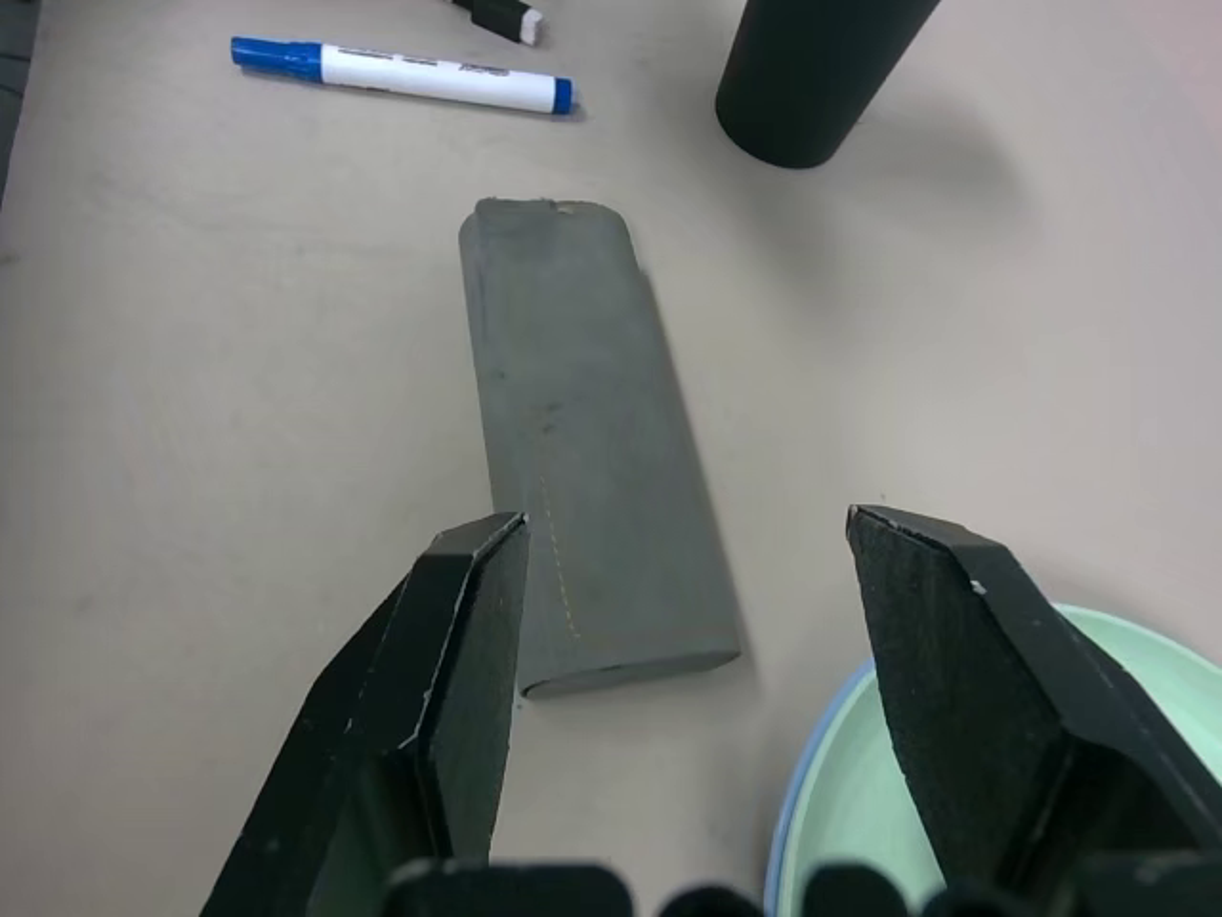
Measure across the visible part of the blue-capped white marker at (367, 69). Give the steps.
Physical size ~ 12.4 cm
Endpoints: (232, 50), (572, 98)
Size in pixels = sqrt((572 - 232)**2 + (98 - 50)**2) = 343 px
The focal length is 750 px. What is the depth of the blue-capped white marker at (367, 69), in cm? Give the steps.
Distance from the camera = focal length * physical size / size in pixels = 750 * 12.4 / 343 = 27.1 cm
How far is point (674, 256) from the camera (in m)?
0.277
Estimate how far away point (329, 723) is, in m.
0.063
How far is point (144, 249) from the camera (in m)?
0.233
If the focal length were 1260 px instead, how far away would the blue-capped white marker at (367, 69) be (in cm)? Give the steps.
Distance from the camera = focal length * physical size / size in pixels = 1260 * 12.4 / 343 = 45.6 cm
